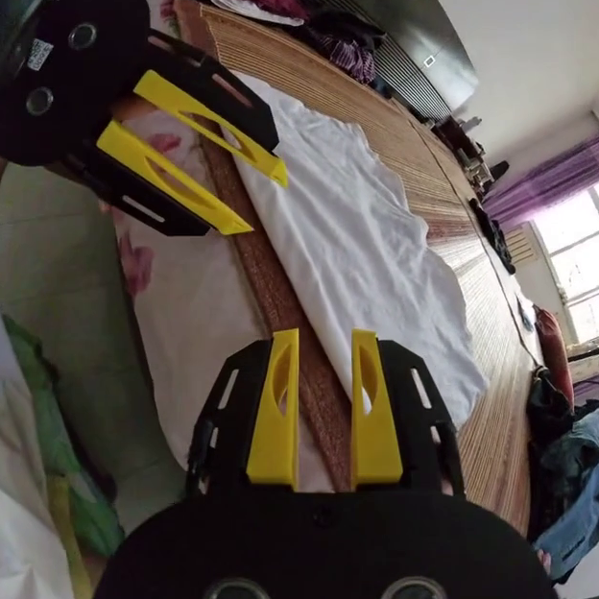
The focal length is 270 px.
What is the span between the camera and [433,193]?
94.8 cm

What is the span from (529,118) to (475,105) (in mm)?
1470

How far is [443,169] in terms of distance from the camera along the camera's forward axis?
1336mm

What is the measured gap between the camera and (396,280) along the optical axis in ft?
1.544

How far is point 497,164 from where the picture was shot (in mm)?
3815

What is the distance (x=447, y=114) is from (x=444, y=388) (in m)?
3.062

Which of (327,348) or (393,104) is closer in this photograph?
(327,348)

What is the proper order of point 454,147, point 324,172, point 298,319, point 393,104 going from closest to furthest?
1. point 298,319
2. point 324,172
3. point 393,104
4. point 454,147

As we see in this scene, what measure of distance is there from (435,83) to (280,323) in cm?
269.7

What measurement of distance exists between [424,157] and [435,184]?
20.9 centimetres

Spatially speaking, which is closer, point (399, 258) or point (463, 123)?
point (399, 258)

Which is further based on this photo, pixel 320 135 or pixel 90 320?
pixel 90 320

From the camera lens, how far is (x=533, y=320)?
154.8cm

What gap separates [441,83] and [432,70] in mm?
230

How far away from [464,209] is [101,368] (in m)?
1.824

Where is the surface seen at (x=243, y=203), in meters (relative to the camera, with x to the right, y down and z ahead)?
(-0.072, -0.119, 0.327)

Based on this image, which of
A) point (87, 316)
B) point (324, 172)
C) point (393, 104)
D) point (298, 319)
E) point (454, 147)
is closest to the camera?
point (298, 319)

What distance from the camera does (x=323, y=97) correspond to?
0.646m

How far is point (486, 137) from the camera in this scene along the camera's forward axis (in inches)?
114.59

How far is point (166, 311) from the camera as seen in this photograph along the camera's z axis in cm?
29.0

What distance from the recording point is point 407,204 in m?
0.700

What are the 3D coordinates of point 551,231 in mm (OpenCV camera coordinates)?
(4510, -1240, 3477)

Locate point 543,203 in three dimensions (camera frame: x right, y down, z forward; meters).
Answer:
(4.234, -1.696, 3.361)
